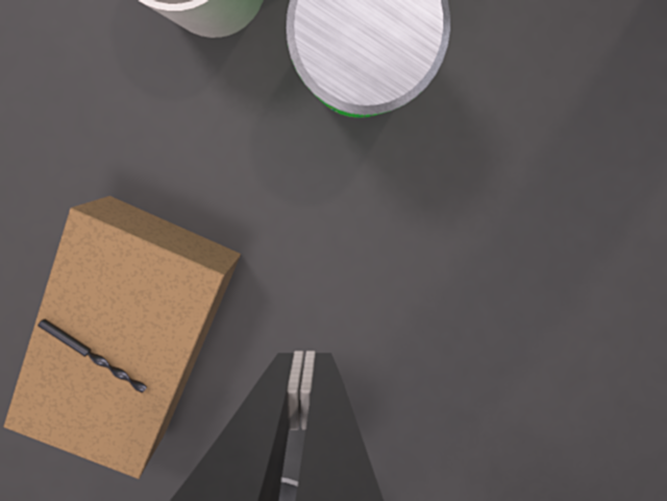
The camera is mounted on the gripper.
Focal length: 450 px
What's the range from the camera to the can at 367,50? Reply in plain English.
Looks like 8.0 in.
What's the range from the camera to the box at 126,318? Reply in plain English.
Looks like 12.1 in.
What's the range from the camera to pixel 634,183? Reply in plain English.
Looks like 12.8 in.
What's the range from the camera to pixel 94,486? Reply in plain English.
Looks like 16.1 in.
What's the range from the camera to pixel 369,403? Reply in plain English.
Looks like 14.9 in.
